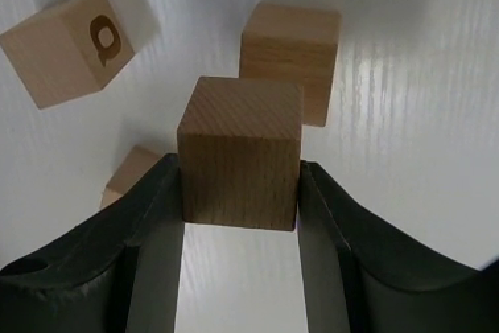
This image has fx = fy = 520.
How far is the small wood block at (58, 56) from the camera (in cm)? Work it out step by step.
Physical span: about 4.0 cm
Edge pixels: (20, 77), (119, 24)
Apparent span = sqrt((119 - 20)^2 + (77 - 24)^2) = 112 px
Distance = focal length * physical span / apparent span = 520 * 4.0 / 112 = 18.6 cm
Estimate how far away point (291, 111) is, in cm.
13.1
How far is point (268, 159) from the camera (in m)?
0.124
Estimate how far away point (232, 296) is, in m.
0.256
